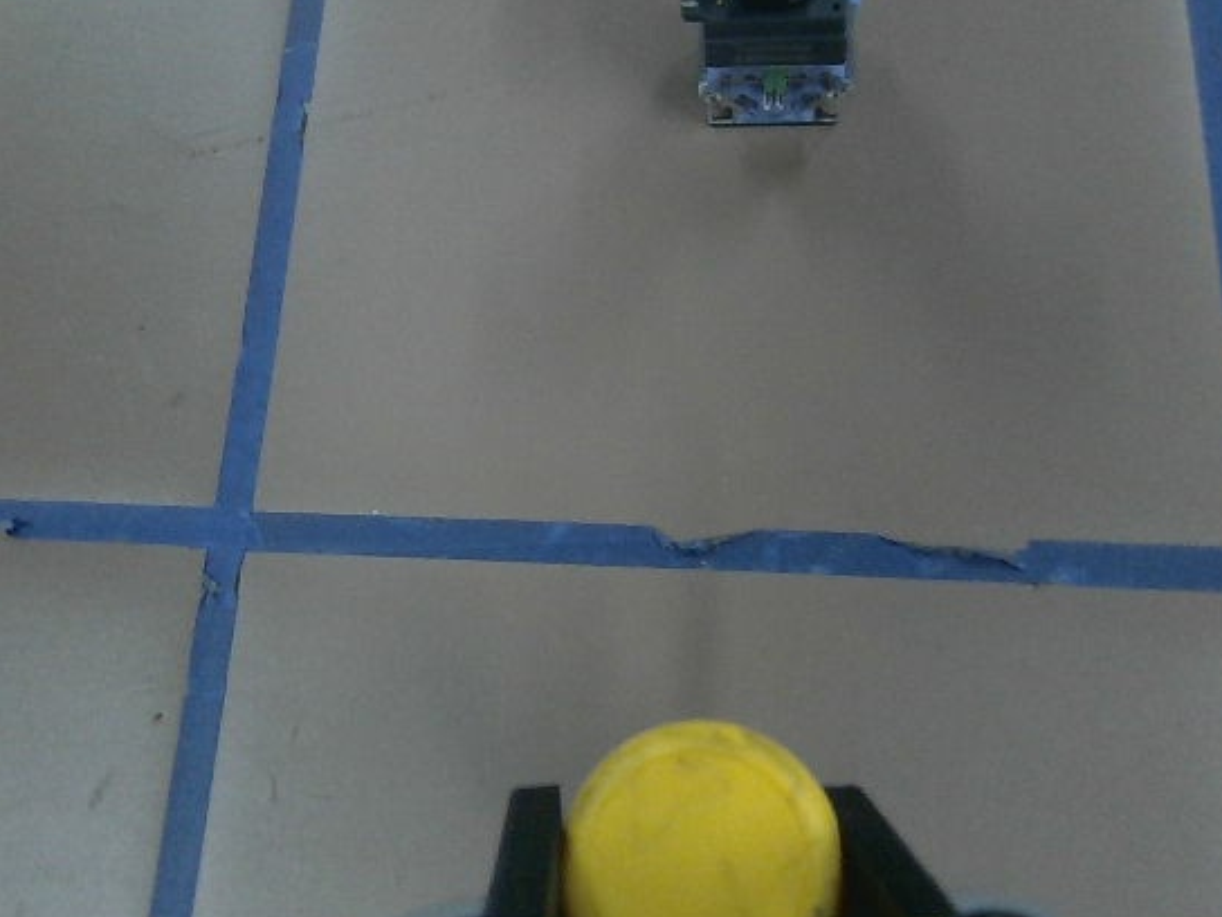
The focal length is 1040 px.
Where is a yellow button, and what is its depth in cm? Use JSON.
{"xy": [701, 855], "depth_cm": 13.7}
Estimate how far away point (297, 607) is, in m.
0.25
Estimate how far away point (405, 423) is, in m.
0.26
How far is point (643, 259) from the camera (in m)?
0.26
